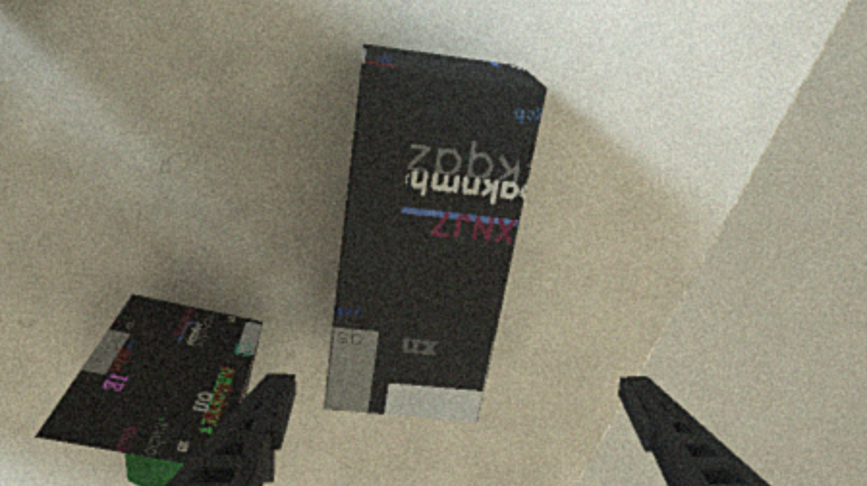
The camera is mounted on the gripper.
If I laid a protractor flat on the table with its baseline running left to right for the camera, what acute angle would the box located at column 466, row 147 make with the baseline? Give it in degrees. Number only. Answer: 81
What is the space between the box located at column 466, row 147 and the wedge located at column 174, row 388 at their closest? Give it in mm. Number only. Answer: 23
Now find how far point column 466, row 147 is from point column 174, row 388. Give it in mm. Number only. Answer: 102
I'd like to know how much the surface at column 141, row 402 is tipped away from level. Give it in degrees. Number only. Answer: 90
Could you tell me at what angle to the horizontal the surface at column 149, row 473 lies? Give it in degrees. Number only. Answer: 2
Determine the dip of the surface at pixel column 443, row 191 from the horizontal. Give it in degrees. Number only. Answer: 0
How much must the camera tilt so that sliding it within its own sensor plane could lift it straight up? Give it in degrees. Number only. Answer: 67
